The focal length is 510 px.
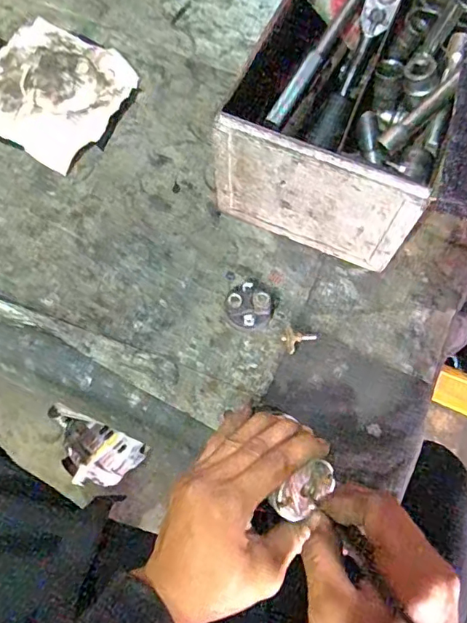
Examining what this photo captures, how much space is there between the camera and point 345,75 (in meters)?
0.54

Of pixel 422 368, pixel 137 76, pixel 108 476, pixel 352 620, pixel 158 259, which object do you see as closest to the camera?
pixel 352 620

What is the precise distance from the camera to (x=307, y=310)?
506 mm

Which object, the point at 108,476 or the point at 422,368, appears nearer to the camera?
the point at 422,368

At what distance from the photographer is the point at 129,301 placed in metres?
0.52

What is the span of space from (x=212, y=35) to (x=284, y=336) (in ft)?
1.32

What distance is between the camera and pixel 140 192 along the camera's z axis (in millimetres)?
555

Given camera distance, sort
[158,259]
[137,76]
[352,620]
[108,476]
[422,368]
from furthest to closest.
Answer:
[108,476], [137,76], [158,259], [422,368], [352,620]

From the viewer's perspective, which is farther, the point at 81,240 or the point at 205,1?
the point at 205,1

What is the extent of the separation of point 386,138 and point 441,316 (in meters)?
0.19

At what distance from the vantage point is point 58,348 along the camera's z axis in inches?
19.64

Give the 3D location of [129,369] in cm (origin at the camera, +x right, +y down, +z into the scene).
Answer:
(-9.8, 5.5, 48.5)

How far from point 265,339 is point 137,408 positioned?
13.8 cm

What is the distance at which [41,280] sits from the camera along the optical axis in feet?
1.73

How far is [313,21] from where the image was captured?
51.0cm

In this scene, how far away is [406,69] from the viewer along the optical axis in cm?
44.7

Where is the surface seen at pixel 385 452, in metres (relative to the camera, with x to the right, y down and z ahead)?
(0.138, 0.127, 0.453)

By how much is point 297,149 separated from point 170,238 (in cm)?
18.5

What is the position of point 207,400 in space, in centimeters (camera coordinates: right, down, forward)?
(-2.4, 8.2, 47.4)

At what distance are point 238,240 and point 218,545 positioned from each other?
0.30 meters

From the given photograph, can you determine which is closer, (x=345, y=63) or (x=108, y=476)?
(x=345, y=63)

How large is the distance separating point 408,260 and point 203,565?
353 millimetres

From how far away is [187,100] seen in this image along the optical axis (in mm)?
596
